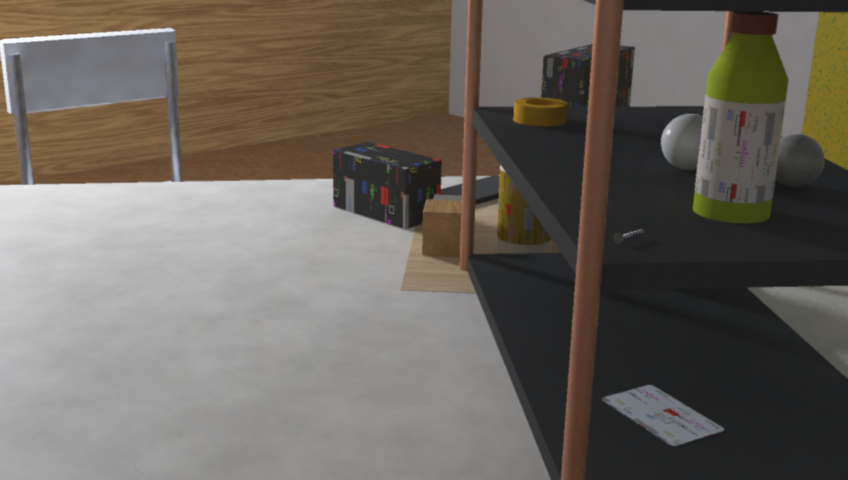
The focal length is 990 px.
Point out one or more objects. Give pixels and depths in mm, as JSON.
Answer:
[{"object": "ball", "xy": [683, 141], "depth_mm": 819}, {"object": "bottle", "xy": [742, 124], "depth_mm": 683}]

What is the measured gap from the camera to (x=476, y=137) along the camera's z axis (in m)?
1.100

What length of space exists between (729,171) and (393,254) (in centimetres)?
56.6

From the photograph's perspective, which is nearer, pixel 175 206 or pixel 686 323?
pixel 686 323

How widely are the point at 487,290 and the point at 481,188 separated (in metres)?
0.429

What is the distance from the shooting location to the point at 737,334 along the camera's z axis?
3.106 feet

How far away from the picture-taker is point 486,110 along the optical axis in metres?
1.073

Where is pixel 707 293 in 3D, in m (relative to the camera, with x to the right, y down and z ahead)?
(0.299, 0.056, 1.046)

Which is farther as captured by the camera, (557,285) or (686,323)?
(557,285)

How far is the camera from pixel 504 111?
3.510 ft

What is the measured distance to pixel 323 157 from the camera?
15.538 ft

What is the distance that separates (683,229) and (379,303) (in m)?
0.434

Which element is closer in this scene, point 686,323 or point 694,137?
point 694,137

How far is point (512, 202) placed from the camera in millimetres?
1181

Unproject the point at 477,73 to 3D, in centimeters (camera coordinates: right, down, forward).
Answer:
(5.8, -18.0, 107.5)

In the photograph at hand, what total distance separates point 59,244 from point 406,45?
438.4cm

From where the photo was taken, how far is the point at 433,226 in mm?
1183

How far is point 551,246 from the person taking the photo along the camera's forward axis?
1236mm
